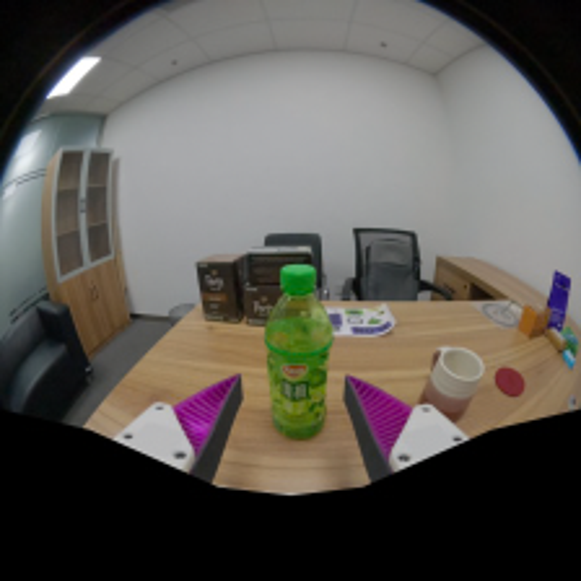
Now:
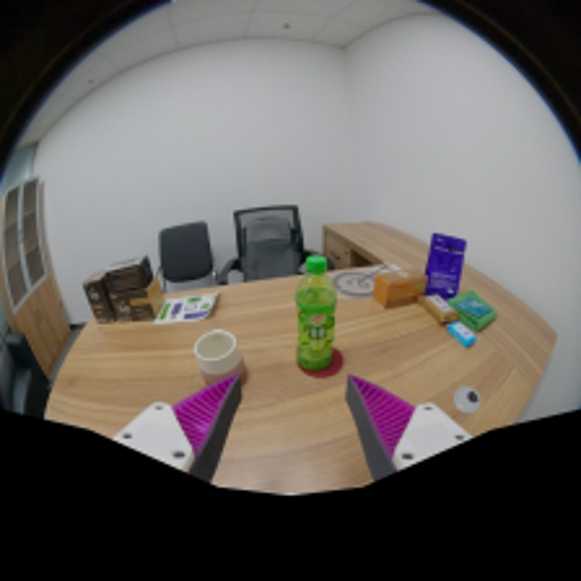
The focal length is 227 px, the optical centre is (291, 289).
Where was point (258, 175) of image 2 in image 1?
[376, 195]
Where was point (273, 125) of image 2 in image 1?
[390, 147]
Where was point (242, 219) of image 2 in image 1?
[362, 237]
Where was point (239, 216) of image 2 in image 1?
[359, 234]
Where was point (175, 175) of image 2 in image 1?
[290, 182]
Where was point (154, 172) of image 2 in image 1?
[267, 176]
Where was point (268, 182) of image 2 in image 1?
[386, 205]
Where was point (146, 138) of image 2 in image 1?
[257, 139]
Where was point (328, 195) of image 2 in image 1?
[440, 226]
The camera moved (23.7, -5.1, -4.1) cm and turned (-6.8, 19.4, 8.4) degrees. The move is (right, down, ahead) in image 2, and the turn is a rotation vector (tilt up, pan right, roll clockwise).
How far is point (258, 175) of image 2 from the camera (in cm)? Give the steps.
Same point in image 1: (376, 195)
Lens distortion: too large to triangulate
Depth by eye ~ 145.6 cm
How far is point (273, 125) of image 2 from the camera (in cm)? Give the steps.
Same point in image 1: (390, 147)
Lens distortion: too large to triangulate
Depth by eye ~ 130.1 cm
